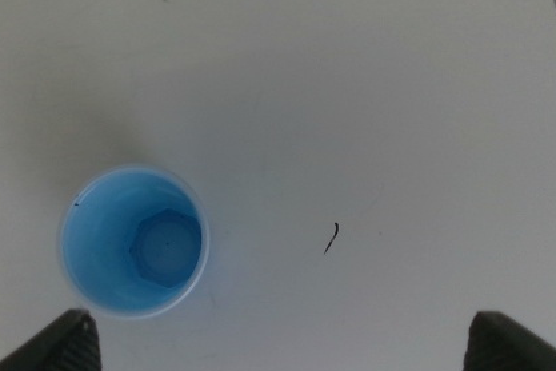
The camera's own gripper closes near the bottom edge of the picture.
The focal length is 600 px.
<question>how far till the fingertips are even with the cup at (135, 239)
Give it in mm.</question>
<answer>~220 mm.</answer>
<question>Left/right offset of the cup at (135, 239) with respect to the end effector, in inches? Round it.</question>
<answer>Left by 3 in.</answer>
